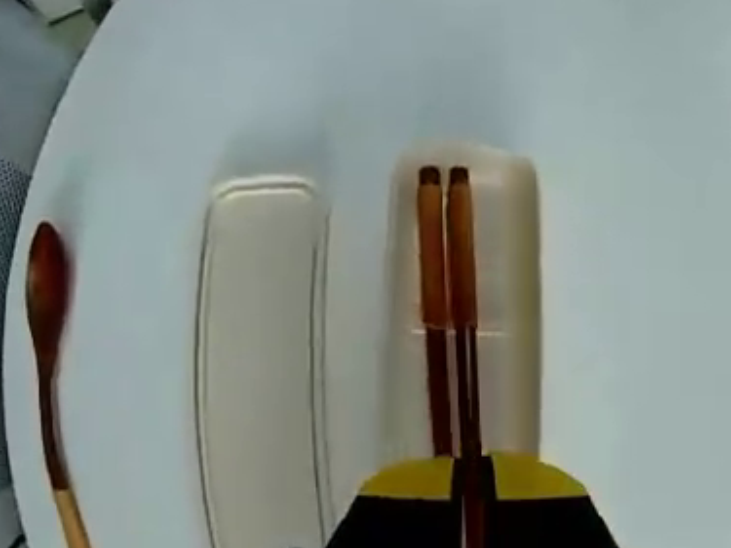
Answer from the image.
The camera is separated from point (490, 406) by 13.6 cm.
Point (704, 404) is at a depth of 12.7 cm.
Measured from the camera, the farther of point (603, 426) and point (667, 0) is point (667, 0).
Looking at point (410, 293) and point (414, 504), the one further back is point (410, 293).
From where the picture was taken, point (626, 338) is about 13.9 cm away.
